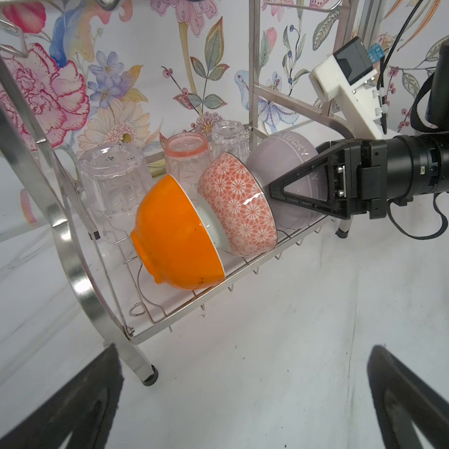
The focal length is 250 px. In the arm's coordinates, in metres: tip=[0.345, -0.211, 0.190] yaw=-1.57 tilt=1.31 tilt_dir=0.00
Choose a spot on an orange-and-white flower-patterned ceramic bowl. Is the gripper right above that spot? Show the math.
Orange-and-white flower-patterned ceramic bowl: at (229, 189)
Where the gripper would land: below the picture
Error right in the picture ≈ -0.012 m
Error up in the picture ≈ 0.166 m
Picture right, in the arm's axes = (cos(yaw), sin(yaw)) = (cos(-1.57), sin(-1.57)) = (0.001, -1.000)
Picture up, in the arm's axes = (-sin(yaw), cos(yaw)) = (1.000, 0.001)
Move = error right · picture right + error up · picture up = -0.012 · (0.001, -1.000) + 0.166 · (1.000, 0.001) = (0.166, 0.012) m
New position = tip + move = (0.345, -0.211) + (0.166, 0.012) = (0.511, -0.199) m
Distance to move = √(0.166² + 0.012²) = 0.166 m
Lined up (within 0.02 m)? 0.166 ≥ 0.02, so no
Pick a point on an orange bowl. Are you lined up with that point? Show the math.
Orange bowl: at (177, 251)
Where the gripper would land: below the picture
Error right in the picture ≈ -0.058 m
Error up in the picture ≈ 0.114 m
Picture right, in the arm's axes = (cos(yaw), sin(yaw)) = (cos(-1.57), sin(-1.57)) = (0.001, -1.000)
Picture up, in the arm's axes = (-sin(yaw), cos(yaw)) = (1.000, 0.001)
Move = error right · picture right + error up · picture up = -0.058 · (0.001, -1.000) + 0.114 · (1.000, 0.001) = (0.114, 0.058) m
New position = tip + move = (0.345, -0.211) + (0.114, 0.058) = (0.459, -0.153) m
Distance to move = √(0.114² + 0.058²) = 0.128 m
Lined up (within 0.02 m)? 0.128 ≥ 0.02, so no
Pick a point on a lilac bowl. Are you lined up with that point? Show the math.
Lilac bowl: at (287, 148)
Where the gripper would land: below the picture
Error right in the picture ≈ 0.049 m
Error up in the picture ≈ 0.215 m
Picture right, in the arm's axes = (cos(yaw), sin(yaw)) = (cos(-1.57), sin(-1.57)) = (0.001, -1.000)
Picture up, in the arm's axes = (-sin(yaw), cos(yaw)) = (1.000, 0.001)
Move = error right · picture right + error up · picture up = 0.049 · (0.001, -1.000) + 0.215 · (1.000, 0.001) = (0.215, -0.049) m
New position = tip + move = (0.345, -0.211) + (0.215, -0.049) = (0.560, -0.260) m
Distance to move = √(0.215² + (-0.049)²) = 0.221 m
Lined up (within 0.02 m)? 0.221 ≥ 0.02, so no
